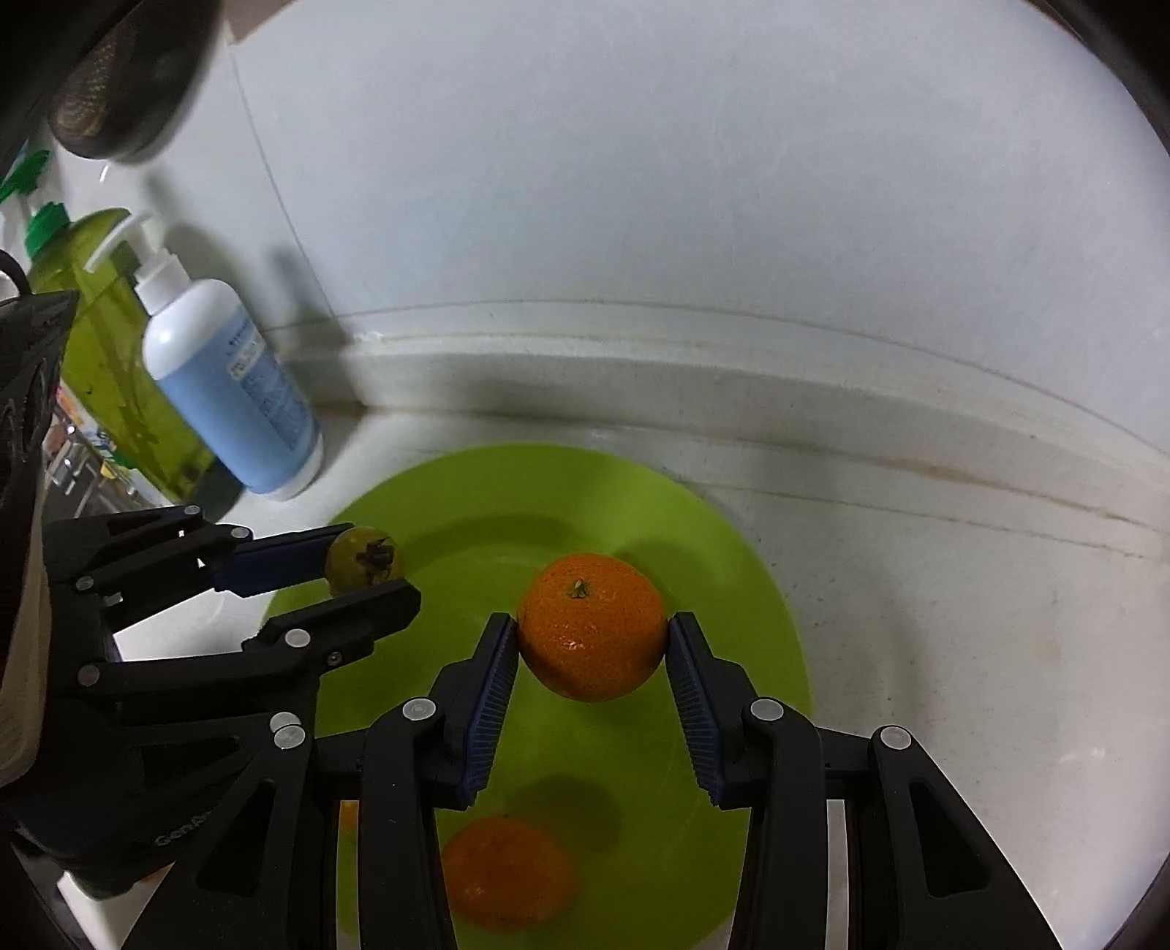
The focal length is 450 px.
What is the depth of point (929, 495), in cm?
18.3
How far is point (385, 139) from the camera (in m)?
0.126
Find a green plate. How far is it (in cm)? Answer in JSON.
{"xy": [701, 555], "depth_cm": 16.2}
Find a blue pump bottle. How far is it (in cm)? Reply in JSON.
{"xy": [234, 394], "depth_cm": 16.0}
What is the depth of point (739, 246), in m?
0.147
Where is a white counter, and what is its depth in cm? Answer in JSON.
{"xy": [913, 622], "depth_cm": 15.1}
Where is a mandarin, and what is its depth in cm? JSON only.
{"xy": [592, 624], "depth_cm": 10.5}
